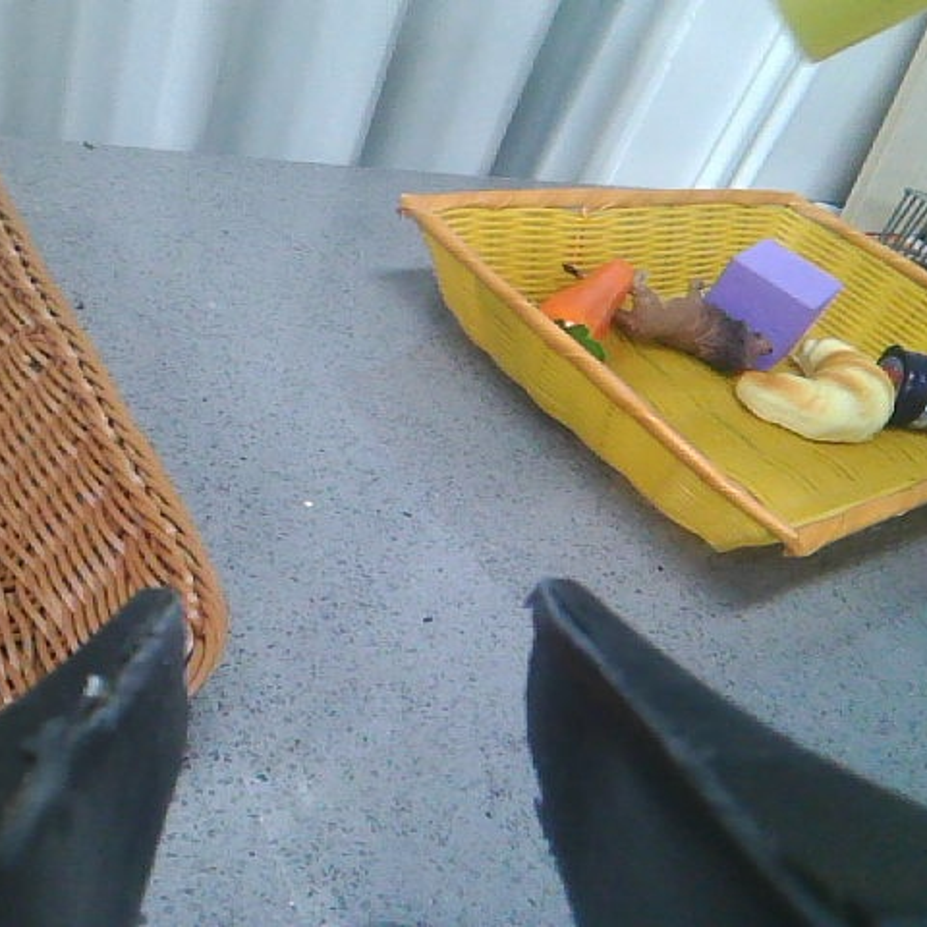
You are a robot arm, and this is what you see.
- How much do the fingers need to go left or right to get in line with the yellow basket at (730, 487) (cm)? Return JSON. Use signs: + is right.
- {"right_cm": 16.2}
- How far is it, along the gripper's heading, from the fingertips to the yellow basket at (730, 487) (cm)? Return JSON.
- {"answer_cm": 27.0}
